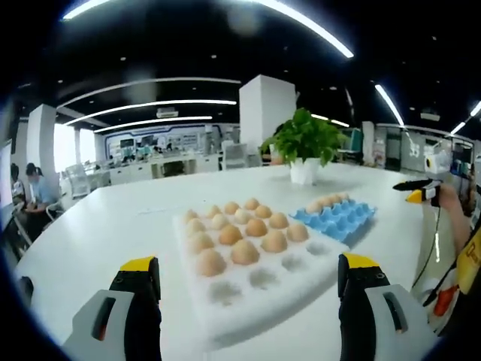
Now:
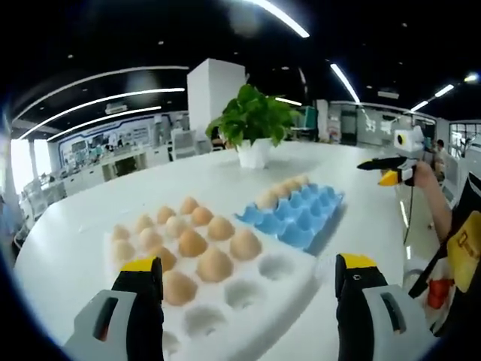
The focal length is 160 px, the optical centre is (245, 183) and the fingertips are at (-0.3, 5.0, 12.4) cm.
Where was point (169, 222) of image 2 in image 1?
[237, 213]
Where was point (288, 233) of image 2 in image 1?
[328, 230]
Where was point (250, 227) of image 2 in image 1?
[301, 223]
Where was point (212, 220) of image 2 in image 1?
[272, 215]
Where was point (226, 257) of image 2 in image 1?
[285, 238]
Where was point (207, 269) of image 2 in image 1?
[270, 244]
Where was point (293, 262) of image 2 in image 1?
[330, 248]
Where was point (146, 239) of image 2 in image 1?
[218, 221]
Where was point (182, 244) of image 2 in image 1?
[248, 228]
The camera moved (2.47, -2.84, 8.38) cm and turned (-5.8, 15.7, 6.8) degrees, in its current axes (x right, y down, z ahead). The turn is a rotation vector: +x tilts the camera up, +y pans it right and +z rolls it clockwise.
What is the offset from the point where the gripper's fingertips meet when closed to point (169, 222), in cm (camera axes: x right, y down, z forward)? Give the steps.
In image 1: (237, 213)
Lens distortion: too large to triangulate
Depth by eye ≈ 22.7 cm
Right of the camera ≈ -12.1 cm
Down from the camera ≈ 6.2 cm
Offset = (right, down, depth) - fingertips = (-12.1, 6.2, 22.7) - (-0.3, 5.0, 12.4) = (-11.8, 1.2, 10.3) cm
Between the fingers? no
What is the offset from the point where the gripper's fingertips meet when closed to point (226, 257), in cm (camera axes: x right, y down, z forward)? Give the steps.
In image 1: (285, 238)
Lens distortion: too large to triangulate
Depth by eye ≈ 17.1 cm
Right of the camera ≈ -2.3 cm
Down from the camera ≈ 8.6 cm
Offset = (right, down, depth) - fingertips = (-2.3, 8.6, 17.1) - (-0.3, 5.0, 12.4) = (-2.0, 3.6, 4.7) cm
Between the fingers? no
